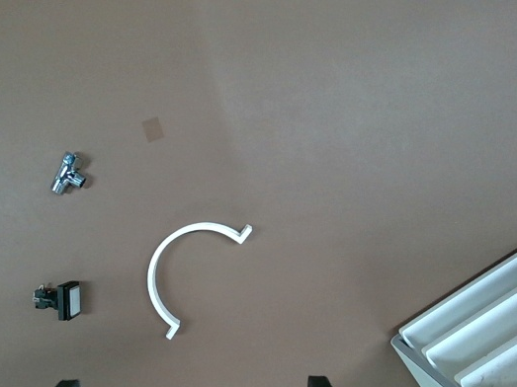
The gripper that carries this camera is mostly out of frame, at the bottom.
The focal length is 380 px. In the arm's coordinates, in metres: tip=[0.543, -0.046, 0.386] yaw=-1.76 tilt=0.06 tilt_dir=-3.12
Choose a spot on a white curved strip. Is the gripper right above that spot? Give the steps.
White curved strip: pixel (235, 236)
Spot straight below the gripper: (210, 246)
Offset right in the picture ~ 0.035 m
Offset up in the picture ~ 0.016 m
Picture right, in the arm's axes = (cos(yaw), sin(yaw)) = (cos(-1.76), sin(-1.76)) = (-0.188, -0.982)
Picture up, in the arm's axes = (-sin(yaw), cos(yaw)) = (0.982, -0.188)
Move = offset right * picture right + offset up * picture up = 0.035 * (-0.188, -0.982) + 0.016 * (0.982, -0.188) = (0.009, -0.037) m
Target = tip + move = (0.543, -0.046) + (0.009, -0.037) = (0.552, -0.083) m
Distance to move = sqrt(0.009**2 + (-0.037)**2) = 0.038 m
Lined up (within 0.02 m)? 0.038 >= 0.02, so no
